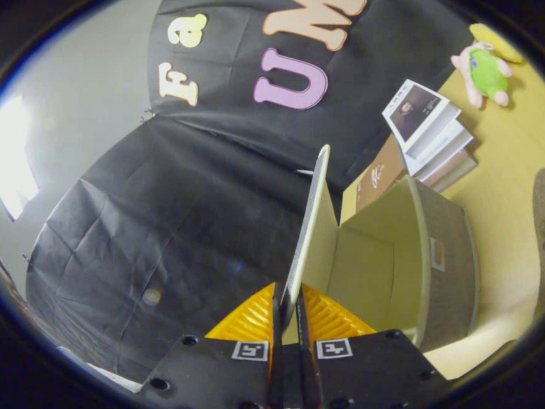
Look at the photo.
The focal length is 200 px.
In terms of distance to the camera, between the spot at (283, 149) and the brown carton at pixel (377, 179) the larger belongs to the spot at (283, 149).
In terms of distance to the camera, between the spot at (259, 329) and the spot at (442, 119) the larger belongs to the spot at (442, 119).
In terms of distance to the camera, between the spot at (157, 208) and the spot at (274, 183) the larger belongs to the spot at (274, 183).
